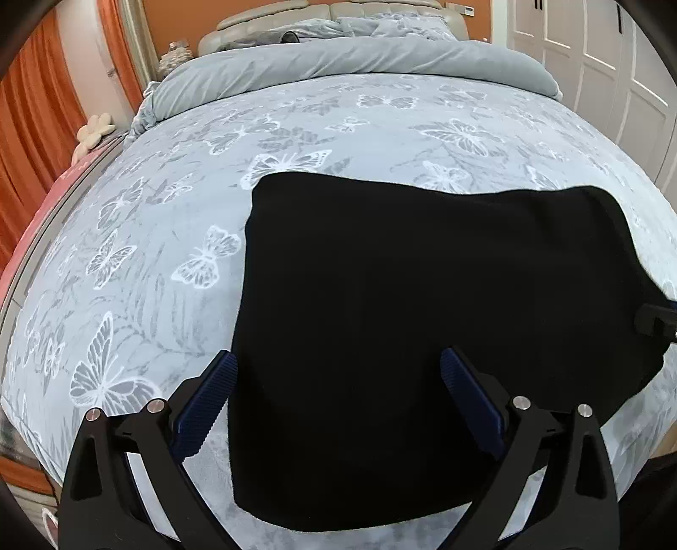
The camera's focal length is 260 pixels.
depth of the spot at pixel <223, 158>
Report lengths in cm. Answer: From where the picture was taken, the spot at pixel <223, 158> is about 35.5 cm away.
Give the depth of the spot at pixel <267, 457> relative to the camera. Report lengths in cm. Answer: The camera depth at the spot at pixel <267, 457> is 10.2 cm.
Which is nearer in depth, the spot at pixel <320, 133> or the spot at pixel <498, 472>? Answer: From the camera's viewpoint, the closer of the spot at pixel <320, 133> and the spot at pixel <498, 472> is the spot at pixel <498, 472>.
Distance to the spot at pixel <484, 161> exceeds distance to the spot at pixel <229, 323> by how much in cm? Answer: Relative to the camera, the spot at pixel <484, 161> is deeper than the spot at pixel <229, 323> by 9.3 cm.
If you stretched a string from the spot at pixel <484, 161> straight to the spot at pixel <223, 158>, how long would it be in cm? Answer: From the spot at pixel <484, 161> to the spot at pixel <223, 158> it is 38.0 cm.
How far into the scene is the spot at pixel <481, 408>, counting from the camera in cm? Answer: The camera is separated from the spot at pixel <481, 408> by 7.2 cm.
